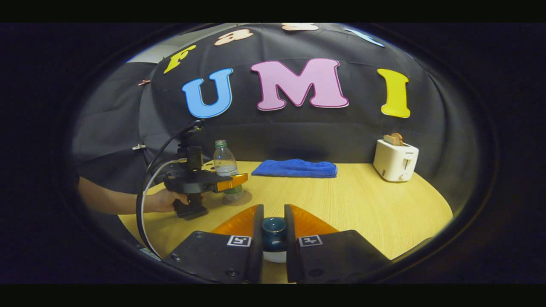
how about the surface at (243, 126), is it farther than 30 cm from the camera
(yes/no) Yes.
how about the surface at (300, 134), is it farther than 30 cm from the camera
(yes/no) Yes.
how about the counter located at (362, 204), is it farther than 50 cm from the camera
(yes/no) No.
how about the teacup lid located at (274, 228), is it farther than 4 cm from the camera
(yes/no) Yes.
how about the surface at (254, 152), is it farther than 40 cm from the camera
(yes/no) Yes.
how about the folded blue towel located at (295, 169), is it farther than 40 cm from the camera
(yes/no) Yes.
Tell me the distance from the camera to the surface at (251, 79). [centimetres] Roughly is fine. 53 cm.
